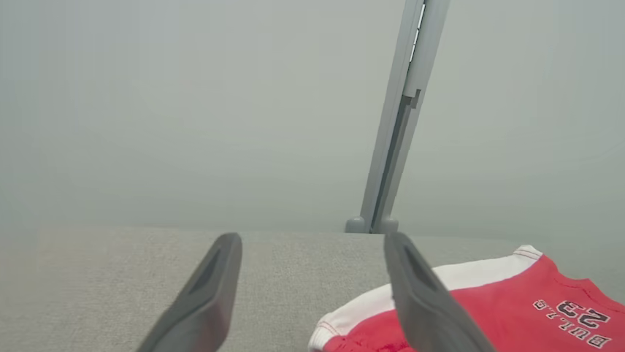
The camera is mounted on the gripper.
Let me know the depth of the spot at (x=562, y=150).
roughly 714 mm
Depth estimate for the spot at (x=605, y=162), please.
roughly 728 mm
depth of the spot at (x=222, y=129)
roughly 626 mm
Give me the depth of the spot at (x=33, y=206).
roughly 642 mm
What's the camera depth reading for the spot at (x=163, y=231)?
roughly 379 mm
